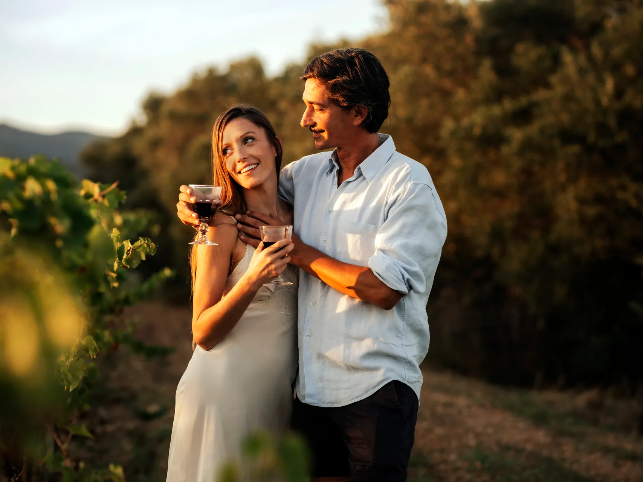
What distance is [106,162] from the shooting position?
3480 centimetres

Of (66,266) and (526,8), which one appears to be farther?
(526,8)

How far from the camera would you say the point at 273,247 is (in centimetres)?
287

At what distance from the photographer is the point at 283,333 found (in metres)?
3.38

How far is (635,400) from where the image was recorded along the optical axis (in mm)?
10480

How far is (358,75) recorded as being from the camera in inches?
128

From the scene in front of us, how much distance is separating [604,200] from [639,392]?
3305 millimetres

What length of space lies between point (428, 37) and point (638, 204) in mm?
7334

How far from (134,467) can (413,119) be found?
454 inches

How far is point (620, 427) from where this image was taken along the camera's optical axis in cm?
959

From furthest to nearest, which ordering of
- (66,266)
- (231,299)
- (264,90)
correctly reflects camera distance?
(264,90) → (231,299) → (66,266)

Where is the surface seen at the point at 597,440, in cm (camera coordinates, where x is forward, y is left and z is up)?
(821, -343, -248)

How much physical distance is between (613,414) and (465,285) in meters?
5.58

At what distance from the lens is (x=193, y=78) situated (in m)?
31.6

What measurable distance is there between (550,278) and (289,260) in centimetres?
1059

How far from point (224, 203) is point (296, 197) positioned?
413mm

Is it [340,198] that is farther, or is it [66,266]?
[340,198]

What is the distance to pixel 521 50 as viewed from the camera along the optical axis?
46.5 ft

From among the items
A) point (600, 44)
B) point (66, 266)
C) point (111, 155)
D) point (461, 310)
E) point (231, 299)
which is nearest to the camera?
point (66, 266)

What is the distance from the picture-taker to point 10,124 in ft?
91.6

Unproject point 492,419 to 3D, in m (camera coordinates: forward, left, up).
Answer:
(8.78, -2.28, -2.38)

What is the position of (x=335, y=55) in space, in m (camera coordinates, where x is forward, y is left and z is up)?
(3.25, -0.07, 0.92)

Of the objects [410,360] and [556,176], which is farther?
[556,176]
